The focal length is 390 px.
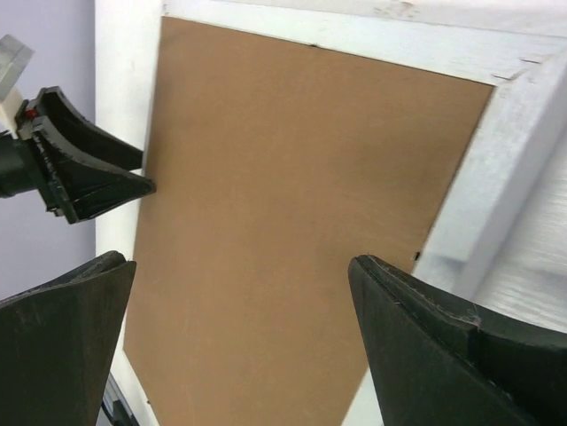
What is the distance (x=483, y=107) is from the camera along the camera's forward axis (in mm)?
149

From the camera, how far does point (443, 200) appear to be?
164mm

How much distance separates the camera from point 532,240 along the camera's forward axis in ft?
0.524

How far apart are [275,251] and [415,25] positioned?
146 mm

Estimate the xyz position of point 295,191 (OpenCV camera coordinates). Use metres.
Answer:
(0.007, -0.013, 0.232)

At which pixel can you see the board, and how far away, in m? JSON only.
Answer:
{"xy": [299, 160], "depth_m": 0.227}

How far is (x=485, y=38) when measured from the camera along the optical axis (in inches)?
5.73

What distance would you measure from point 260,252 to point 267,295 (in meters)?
0.029

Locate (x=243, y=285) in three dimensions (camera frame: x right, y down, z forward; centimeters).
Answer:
(-3.0, 5.3, 27.9)

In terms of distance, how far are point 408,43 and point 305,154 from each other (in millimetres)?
79

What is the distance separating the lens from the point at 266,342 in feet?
0.858

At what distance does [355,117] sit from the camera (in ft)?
0.639

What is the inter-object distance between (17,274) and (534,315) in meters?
0.768

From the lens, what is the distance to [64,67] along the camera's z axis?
2.102 ft

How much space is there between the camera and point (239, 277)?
28.2 cm

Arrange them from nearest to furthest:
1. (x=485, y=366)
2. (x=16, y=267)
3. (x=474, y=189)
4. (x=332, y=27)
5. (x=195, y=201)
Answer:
1. (x=485, y=366)
2. (x=474, y=189)
3. (x=332, y=27)
4. (x=195, y=201)
5. (x=16, y=267)

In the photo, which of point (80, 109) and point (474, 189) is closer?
point (474, 189)

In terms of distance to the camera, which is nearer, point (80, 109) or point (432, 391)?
point (432, 391)
